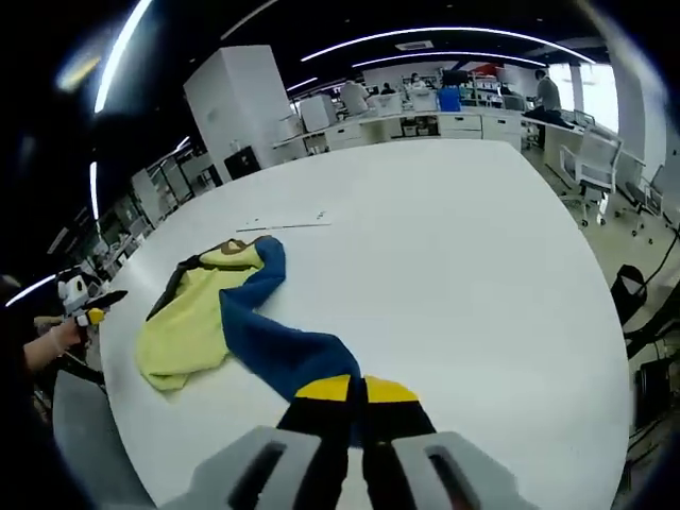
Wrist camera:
Depth estimate for the blue sleeve near [278, 351], please.
(A) 0.177 metres
(B) 0.257 metres
=> A
From this vantage point, how far off is pixel [449, 267]?
(A) 0.163 metres
(B) 0.249 metres
=> B
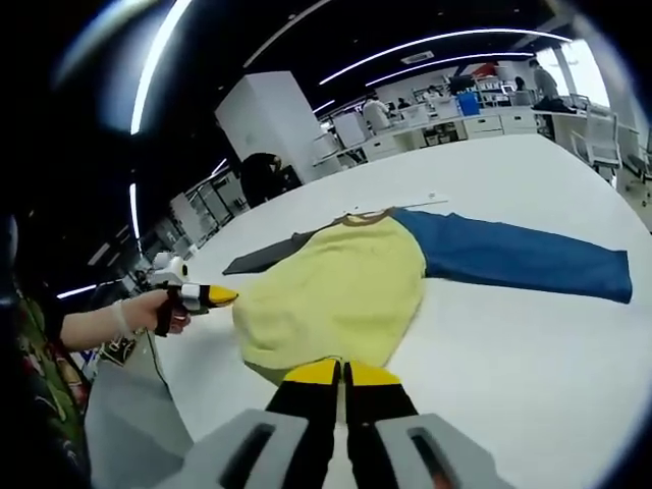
Depth estimate for the grey sleeve near [270, 256], please.
(A) 1.219 metres
(B) 0.116 metres
(C) 0.556 metres
(D) 0.253 metres
=> C
From this vantage point, how far off is pixel [319, 382]?
(A) 0.038 metres
(B) 0.180 metres
(C) 0.083 metres
=> C
